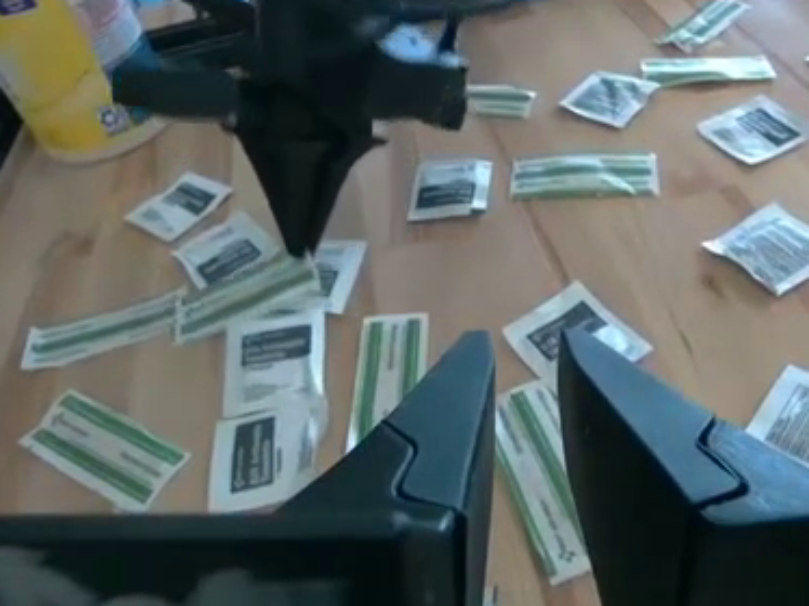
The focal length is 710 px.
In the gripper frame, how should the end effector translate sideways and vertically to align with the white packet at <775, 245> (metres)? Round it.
Move the gripper 0.15 m right and 0.08 m down.

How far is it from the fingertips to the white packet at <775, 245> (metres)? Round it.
The white packet at <775, 245> is 0.31 m away.

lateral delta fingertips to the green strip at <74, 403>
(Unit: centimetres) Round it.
About 22 cm left.

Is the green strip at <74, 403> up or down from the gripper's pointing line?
For pointing at the green strip at <74, 403>, the required vertical shift in the end effector's frame is down.

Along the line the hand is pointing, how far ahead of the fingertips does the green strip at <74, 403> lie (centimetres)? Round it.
Close to 22 cm.

